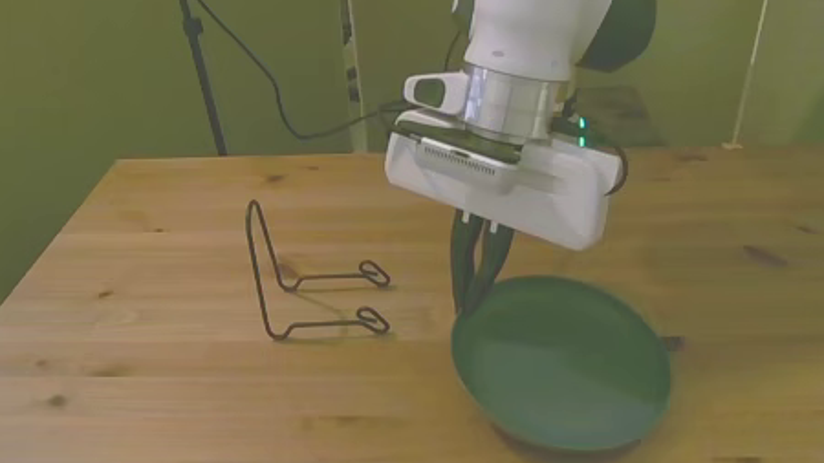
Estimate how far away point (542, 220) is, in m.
0.569
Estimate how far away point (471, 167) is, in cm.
59.3
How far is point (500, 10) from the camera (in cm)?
52.6
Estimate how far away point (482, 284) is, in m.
0.624
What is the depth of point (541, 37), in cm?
52.8
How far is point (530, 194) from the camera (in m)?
0.571
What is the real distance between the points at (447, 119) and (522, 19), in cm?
10.6
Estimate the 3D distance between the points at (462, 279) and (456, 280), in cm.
0.6
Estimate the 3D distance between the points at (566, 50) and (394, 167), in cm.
18.3
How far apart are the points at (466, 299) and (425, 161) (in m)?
0.127
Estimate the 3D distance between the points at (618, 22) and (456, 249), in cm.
23.9
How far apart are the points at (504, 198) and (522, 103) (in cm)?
8.4
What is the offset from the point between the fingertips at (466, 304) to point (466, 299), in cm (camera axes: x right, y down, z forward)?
-0.1, -0.7, -1.5
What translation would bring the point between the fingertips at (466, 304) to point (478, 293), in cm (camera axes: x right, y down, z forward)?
1.1, -1.2, -1.5
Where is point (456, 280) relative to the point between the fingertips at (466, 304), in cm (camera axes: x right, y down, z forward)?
-0.9, -2.3, -1.3
